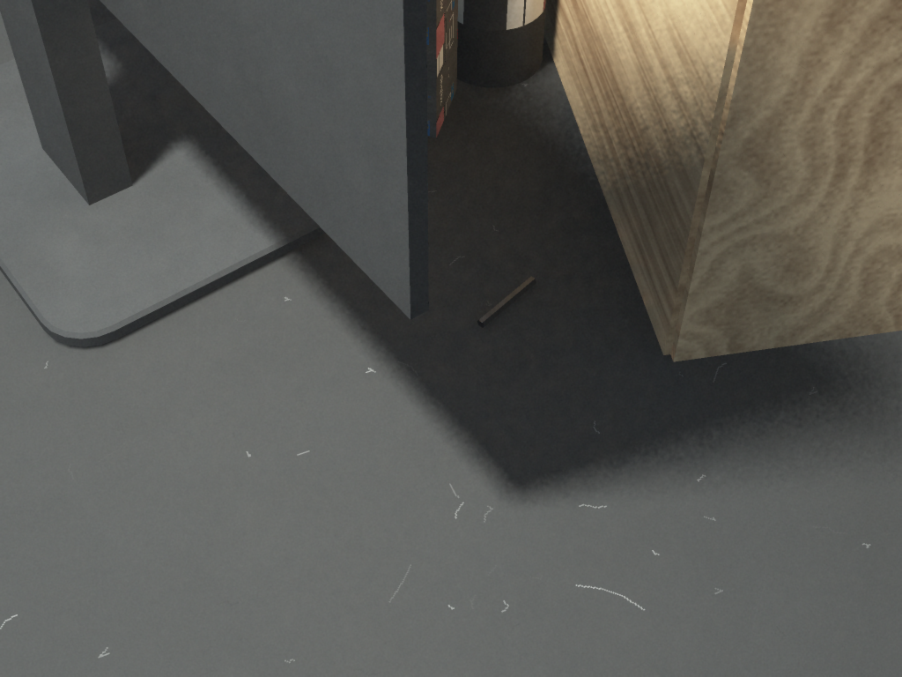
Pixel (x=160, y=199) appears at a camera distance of 66.7cm.
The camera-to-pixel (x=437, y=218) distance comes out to 67.4cm.
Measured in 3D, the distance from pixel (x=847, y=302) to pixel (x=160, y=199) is 34.7cm.
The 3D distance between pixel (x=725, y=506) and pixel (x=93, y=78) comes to 35.5cm.
